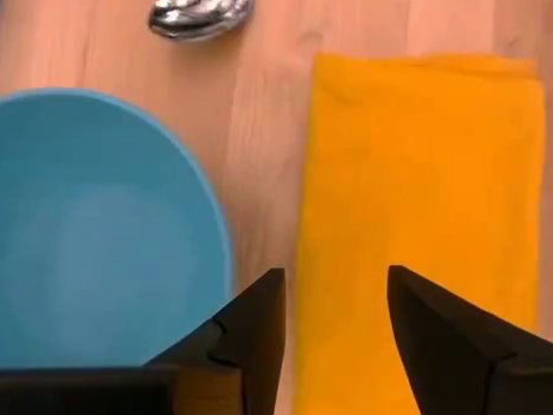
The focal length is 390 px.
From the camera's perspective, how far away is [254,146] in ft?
0.71

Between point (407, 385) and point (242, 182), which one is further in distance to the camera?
point (242, 182)

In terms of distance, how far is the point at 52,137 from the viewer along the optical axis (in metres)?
0.17

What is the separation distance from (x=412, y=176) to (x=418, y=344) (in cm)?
12.5

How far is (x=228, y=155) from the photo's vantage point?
0.22 metres

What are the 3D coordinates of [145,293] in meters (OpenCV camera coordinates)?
(-0.067, 0.044, 0.203)

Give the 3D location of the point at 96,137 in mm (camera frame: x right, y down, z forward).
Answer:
(-78, -30, 172)

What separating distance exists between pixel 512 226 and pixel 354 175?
8.1cm

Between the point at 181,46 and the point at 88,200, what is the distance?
0.10m

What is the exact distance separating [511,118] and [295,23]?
0.13 m

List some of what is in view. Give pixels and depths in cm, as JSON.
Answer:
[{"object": "blue bowl", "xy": [55, 233], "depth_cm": 20.2}]

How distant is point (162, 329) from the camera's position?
0.654 ft

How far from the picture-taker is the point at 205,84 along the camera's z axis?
0.23 meters

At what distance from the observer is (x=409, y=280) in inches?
3.65

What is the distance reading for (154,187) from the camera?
0.19m

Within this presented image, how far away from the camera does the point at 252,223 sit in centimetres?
21.3

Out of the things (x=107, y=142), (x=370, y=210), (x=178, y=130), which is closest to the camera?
(x=107, y=142)

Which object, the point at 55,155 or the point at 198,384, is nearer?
the point at 198,384
